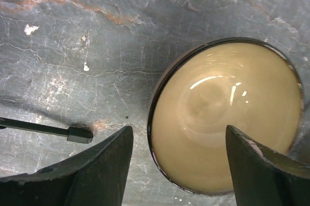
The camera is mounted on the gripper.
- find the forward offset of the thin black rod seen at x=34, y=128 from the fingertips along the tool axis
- 1.0cm.
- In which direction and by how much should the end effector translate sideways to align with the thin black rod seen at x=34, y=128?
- 11.7cm to the left.
